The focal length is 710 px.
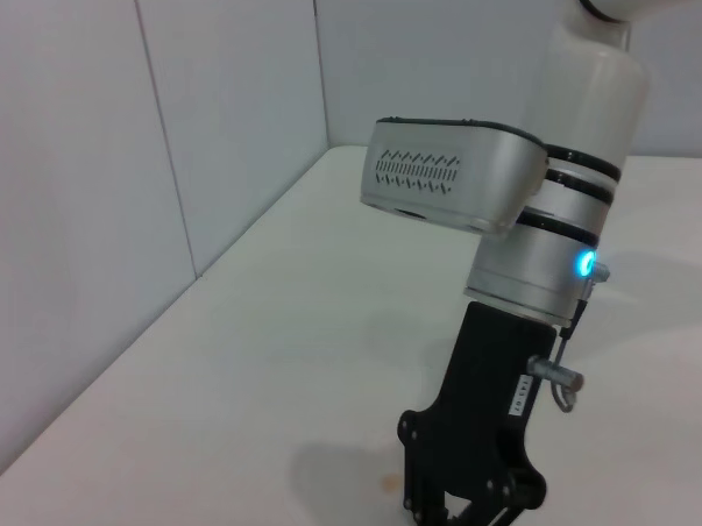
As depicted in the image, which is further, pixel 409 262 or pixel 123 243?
pixel 409 262

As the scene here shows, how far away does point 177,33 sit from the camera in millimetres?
641

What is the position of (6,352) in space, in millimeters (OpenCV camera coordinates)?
(-242, 63, 504)

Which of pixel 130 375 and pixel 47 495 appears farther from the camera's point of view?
pixel 130 375

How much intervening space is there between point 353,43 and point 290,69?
4.33 inches

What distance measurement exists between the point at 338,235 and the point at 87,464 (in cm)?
37.0

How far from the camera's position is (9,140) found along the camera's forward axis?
1.580 ft

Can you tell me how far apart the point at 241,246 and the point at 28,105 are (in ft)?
1.03

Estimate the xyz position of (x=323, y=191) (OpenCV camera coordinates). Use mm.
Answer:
(-35, -90, 888)

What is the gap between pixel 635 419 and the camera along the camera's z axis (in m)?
0.51

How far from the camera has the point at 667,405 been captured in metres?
0.52

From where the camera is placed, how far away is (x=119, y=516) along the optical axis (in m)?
0.46

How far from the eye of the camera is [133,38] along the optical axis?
1.921ft

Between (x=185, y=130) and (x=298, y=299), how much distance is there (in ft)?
0.63

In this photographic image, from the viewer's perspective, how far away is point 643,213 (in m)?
0.78

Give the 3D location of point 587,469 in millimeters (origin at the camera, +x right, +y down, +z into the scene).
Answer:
(155, 136, 469)

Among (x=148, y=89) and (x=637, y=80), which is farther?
(x=148, y=89)

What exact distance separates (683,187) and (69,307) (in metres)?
0.67

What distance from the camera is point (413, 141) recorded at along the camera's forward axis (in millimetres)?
342

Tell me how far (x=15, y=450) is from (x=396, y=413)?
0.918 ft

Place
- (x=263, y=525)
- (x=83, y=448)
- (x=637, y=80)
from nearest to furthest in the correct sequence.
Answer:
(x=637, y=80)
(x=263, y=525)
(x=83, y=448)

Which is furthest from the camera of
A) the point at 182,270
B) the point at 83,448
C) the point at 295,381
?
the point at 182,270

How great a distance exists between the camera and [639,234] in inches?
29.09
